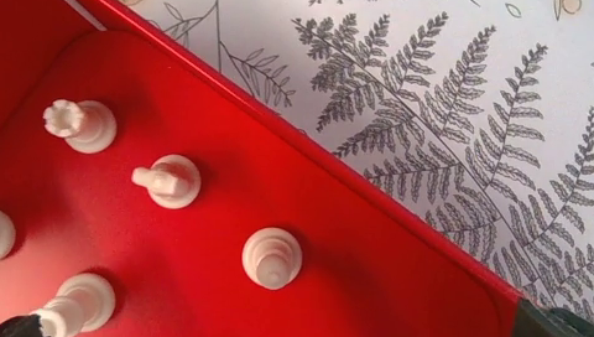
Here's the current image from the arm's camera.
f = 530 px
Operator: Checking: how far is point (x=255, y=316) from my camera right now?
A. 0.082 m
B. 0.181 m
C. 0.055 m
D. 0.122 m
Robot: B
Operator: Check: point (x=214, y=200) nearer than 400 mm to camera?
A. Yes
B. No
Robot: A
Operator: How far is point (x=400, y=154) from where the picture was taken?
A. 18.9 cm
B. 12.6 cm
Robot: A
